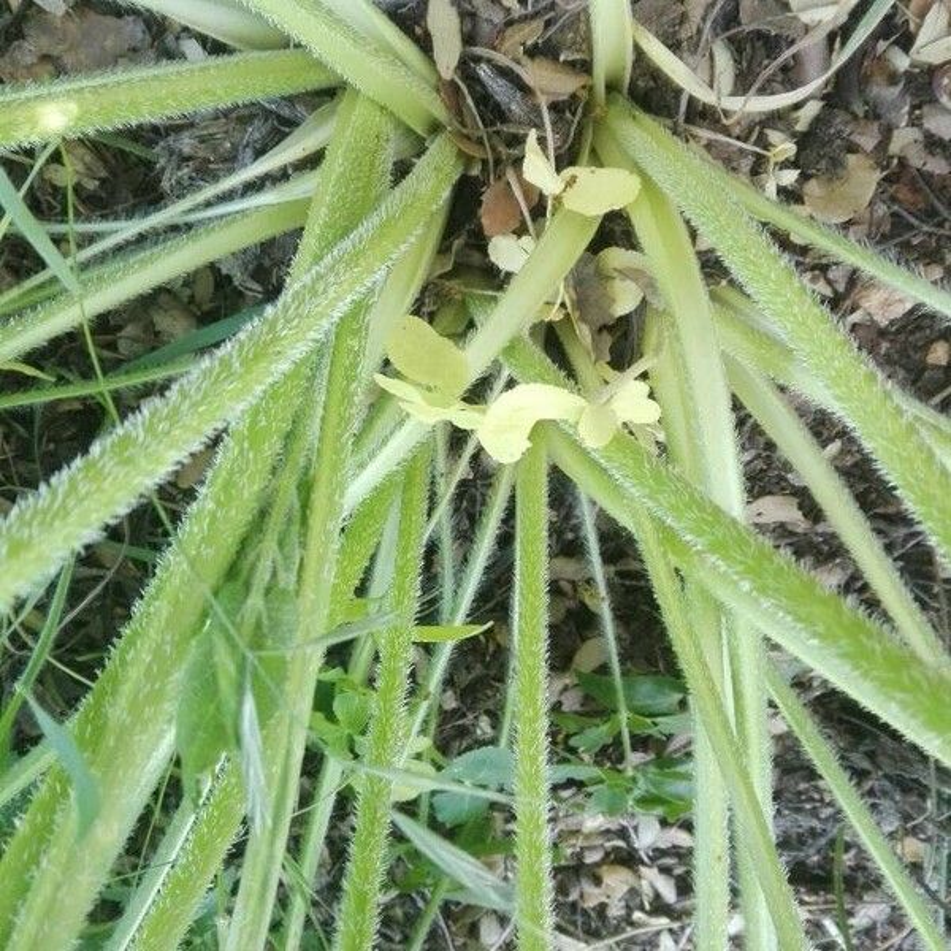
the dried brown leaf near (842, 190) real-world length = 4cm.
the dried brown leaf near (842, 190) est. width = 2cm.
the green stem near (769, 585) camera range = 64cm.
